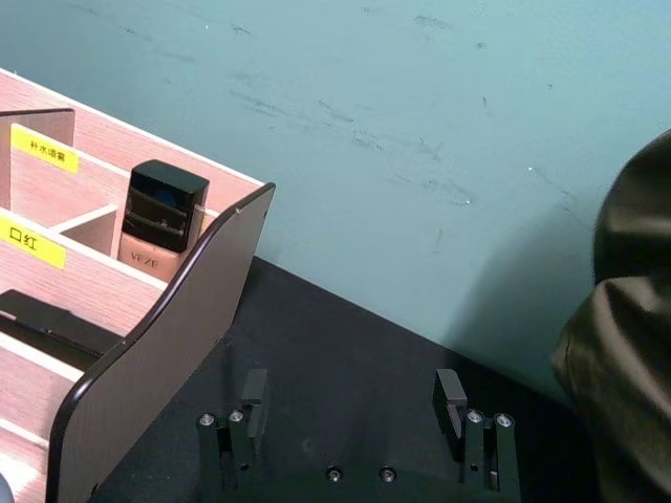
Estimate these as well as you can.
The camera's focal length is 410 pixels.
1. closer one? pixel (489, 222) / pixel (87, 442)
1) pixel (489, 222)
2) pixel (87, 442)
2) pixel (87, 442)
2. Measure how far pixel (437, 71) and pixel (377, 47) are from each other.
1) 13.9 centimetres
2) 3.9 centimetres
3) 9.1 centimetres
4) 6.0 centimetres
4) 6.0 centimetres
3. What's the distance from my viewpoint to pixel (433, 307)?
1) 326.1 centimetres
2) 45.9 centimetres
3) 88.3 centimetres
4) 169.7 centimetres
2) 45.9 centimetres
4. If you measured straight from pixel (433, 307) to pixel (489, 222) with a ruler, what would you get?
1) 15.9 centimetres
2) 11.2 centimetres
2) 11.2 centimetres
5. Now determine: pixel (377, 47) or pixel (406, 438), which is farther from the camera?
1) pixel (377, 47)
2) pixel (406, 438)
1) pixel (377, 47)
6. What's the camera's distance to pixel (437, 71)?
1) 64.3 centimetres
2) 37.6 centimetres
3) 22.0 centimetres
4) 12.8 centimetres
2) 37.6 centimetres
